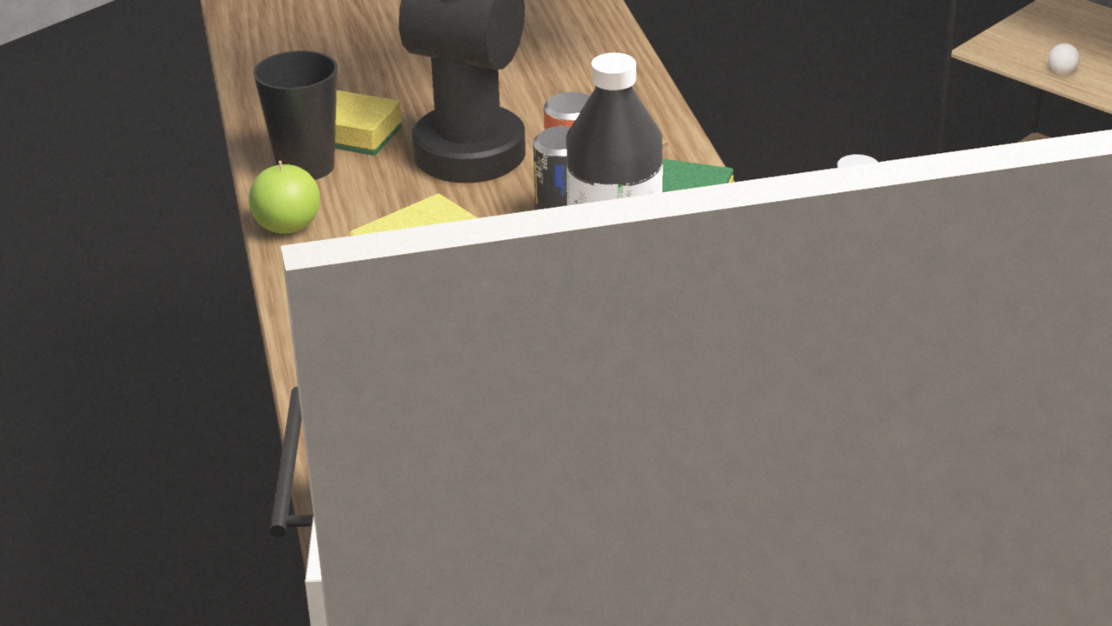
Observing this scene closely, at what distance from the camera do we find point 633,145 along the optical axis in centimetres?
133.4

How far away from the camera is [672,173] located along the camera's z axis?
1927 millimetres

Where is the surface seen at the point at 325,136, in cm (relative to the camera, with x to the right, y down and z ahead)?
(-23.6, -18.0, 197.1)

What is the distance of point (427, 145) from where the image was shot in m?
1.978

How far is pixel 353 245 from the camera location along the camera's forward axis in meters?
0.827

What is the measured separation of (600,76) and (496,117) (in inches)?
26.44

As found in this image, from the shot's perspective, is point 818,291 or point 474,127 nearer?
point 818,291

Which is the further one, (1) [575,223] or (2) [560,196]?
(2) [560,196]

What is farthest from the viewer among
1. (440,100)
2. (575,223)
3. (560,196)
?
(440,100)

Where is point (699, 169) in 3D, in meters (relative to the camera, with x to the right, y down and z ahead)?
(0.144, -0.144, 1.932)

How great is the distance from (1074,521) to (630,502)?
9.76 inches

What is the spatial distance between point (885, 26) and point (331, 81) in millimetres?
2223

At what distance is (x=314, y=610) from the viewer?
48.15 inches

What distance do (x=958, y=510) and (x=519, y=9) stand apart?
1.071 m

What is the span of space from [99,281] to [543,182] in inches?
63.66

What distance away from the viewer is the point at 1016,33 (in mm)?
2802

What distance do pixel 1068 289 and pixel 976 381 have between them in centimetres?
6.2

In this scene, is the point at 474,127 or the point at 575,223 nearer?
the point at 575,223

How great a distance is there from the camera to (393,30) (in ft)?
7.481

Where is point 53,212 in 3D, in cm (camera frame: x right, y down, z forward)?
(-88.9, -17.8, 340.4)

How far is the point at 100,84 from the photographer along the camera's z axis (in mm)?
3805

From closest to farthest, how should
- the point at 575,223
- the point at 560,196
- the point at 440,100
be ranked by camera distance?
the point at 575,223, the point at 560,196, the point at 440,100

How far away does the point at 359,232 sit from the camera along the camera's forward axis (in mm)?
1846
